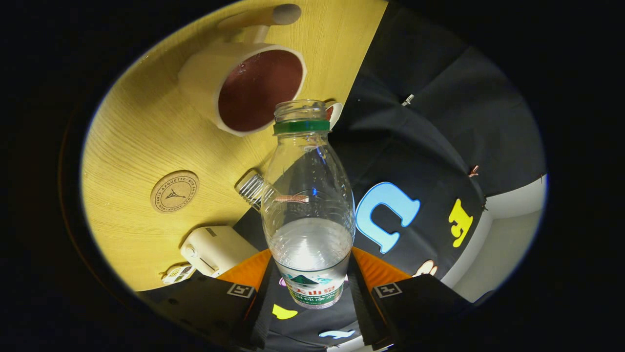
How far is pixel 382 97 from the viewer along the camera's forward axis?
0.757 meters

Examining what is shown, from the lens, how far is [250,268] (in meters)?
0.096

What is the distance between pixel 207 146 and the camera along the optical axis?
0.736 feet

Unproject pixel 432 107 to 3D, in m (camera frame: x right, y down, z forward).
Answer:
(0.676, -0.505, 0.653)

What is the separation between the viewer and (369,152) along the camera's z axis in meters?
0.744

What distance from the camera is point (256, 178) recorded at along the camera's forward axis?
366 millimetres

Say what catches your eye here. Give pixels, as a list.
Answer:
- white cup (230,83)
- round cork coaster (174,190)
- wooden table (141,137)
- clear plastic bottle (308,195)
- grey-tipped wooden handle (273,15)

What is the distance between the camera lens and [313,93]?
361 millimetres

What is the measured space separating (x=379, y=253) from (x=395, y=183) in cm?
39.0

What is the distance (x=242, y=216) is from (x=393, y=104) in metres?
1.029

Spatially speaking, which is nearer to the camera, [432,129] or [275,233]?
[275,233]

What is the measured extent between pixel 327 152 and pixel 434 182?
948 millimetres

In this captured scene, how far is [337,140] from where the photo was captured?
2.440 ft

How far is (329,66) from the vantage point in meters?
0.290

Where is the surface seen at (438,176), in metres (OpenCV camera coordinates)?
(0.740, -0.040, 0.770)

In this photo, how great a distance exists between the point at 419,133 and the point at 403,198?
47.6cm

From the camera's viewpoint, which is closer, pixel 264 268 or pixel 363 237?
pixel 264 268
